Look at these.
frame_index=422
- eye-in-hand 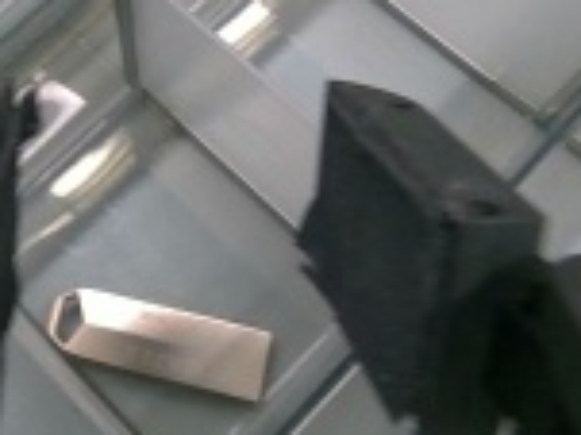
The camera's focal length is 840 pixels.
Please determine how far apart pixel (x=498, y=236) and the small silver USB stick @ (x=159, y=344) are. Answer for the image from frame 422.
80mm.
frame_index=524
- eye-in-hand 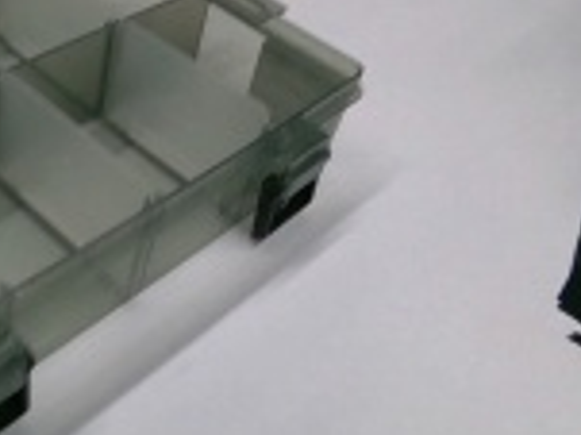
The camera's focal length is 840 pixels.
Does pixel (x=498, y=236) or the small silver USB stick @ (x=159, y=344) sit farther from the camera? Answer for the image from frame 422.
The small silver USB stick @ (x=159, y=344).
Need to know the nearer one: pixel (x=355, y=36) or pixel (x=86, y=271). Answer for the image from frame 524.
Pixel (x=86, y=271).
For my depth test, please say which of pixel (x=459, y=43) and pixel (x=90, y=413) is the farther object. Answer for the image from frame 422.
Pixel (x=459, y=43).
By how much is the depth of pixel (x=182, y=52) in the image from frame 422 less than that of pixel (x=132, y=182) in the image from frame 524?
75mm.
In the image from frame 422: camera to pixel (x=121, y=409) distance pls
144mm.
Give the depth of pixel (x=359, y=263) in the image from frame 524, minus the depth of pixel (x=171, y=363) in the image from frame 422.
125mm.
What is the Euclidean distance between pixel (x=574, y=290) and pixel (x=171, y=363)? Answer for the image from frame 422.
84mm.
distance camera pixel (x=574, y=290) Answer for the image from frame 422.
75mm.
